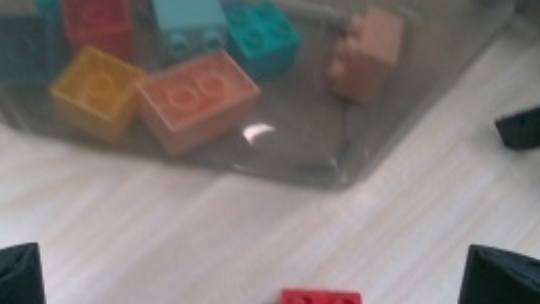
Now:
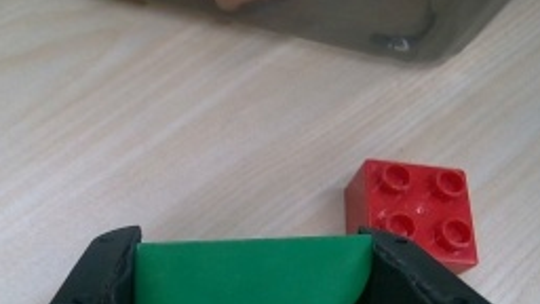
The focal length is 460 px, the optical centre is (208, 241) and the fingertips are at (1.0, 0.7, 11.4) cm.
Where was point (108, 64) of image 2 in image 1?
[82, 204]
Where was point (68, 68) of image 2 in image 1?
[50, 210]
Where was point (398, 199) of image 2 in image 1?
out of view
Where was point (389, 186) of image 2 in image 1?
out of view
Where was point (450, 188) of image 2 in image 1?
out of view
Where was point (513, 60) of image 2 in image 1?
[414, 178]
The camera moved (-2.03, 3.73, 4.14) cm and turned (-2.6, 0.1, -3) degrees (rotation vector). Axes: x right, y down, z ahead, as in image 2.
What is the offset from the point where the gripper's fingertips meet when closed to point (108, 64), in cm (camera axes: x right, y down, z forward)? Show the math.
Match in image 1: (82, 204)
Lens distortion: small
Corrected for the turn = (82, 204) rotated by (2.6, -0.1, 3) degrees = (83, 176)
Disparity in y = 176 - 64 = 112 px
Pixels from centre = 176 - 241 = -65 px
Depth = (focal length × move down - pixels from centre × move ahead) / disparity = (460 × 3.73 - (-65) × 4.14) / 112 = (1715.8 - (-269.1)) / 112 = 1984.9 / 112 = 17.7 cm
Right of the camera = (x - centre x) × depth / focal length = (108 - 208) × 17.7 / 460 = -3.8 cm
Down from the camera = (y - centre y) × depth / focal length = (64 - 241) × 17.7 / 460 = -6.8 cm
Offset = (right, down, depth) - fingertips = (-3.8, -6.8, 17.7) - (1.0, 0.7, 11.4) = (-4.8, -7.5, 6.3) cm
Between the fingers? no
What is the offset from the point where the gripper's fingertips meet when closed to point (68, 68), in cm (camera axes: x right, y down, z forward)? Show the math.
Match in image 1: (50, 210)
Lens distortion: small
Corrected for the turn = (50, 210) rotated by (2.6, -0.1, 3) degrees = (51, 181)
Disparity in y = 181 - 68 = 113 px
Pixels from centre = 181 - 241 = -60 px
Depth = (focal length × move down - pixels from centre × move ahead) / disparity = (460 × 3.73 - (-60) × 4.14) / 113 = (1715.8 - (-248.4)) / 113 = 1964.2 / 113 = 17.4 cm
Right of the camera = (x - centre x) × depth / focal length = (68 - 208) × 17.4 / 460 = -5.3 cm
Down from the camera = (y - centre y) × depth / focal length = (68 - 241) × 17.4 / 460 = -6.5 cm
Offset = (right, down, depth) - fingertips = (-5.3, -6.5, 17.4) - (1.0, 0.7, 11.4) = (-6.3, -7.2, 6.0) cm
Between the fingers? no
